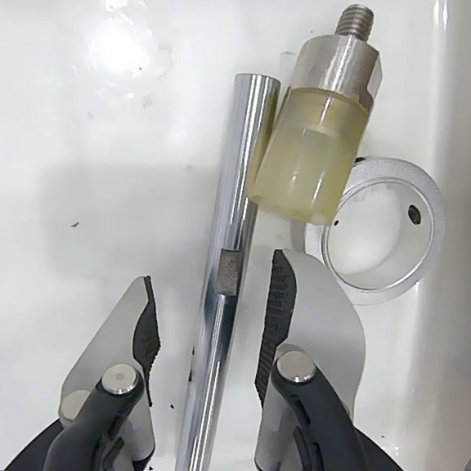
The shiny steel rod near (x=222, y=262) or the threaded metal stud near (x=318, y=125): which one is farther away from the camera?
The shiny steel rod is further away.
